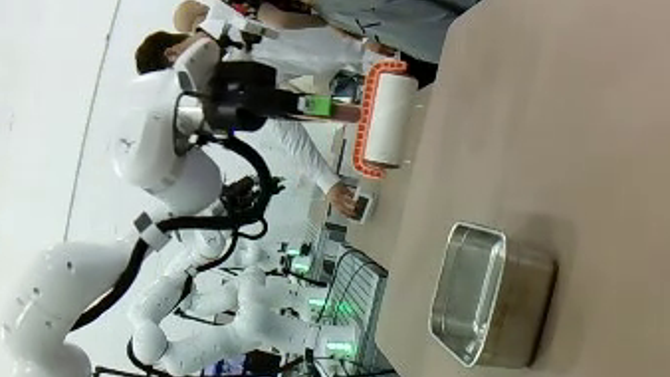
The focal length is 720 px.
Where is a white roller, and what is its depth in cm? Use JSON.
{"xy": [395, 92], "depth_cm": 78.2}
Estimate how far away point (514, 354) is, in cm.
63.3
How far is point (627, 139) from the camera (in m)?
0.546
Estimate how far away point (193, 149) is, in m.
0.945
